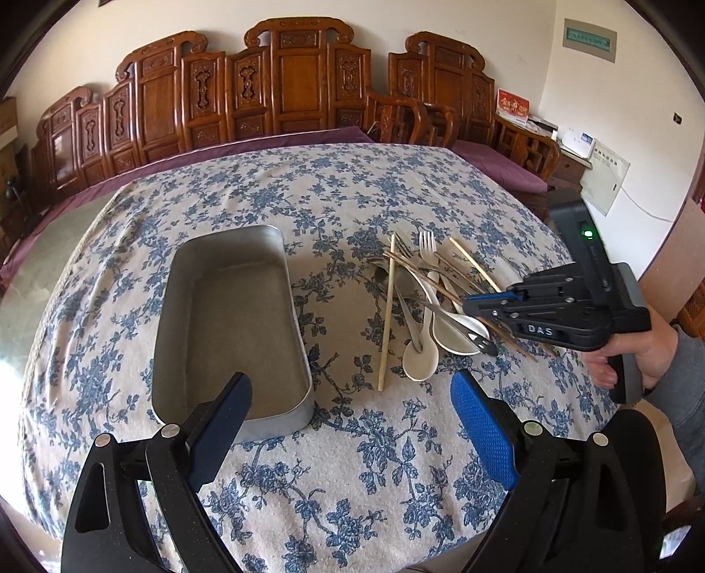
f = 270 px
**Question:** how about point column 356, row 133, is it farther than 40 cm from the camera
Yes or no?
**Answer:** yes

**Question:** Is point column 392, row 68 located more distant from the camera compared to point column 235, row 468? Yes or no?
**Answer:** yes

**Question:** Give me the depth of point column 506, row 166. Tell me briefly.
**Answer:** About 101.0 cm.

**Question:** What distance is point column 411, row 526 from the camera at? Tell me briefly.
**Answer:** Around 14.8 cm.

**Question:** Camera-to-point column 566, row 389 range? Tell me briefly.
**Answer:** 22.5 cm from the camera.

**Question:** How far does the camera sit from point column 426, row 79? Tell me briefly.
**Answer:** It's 106.3 cm away.

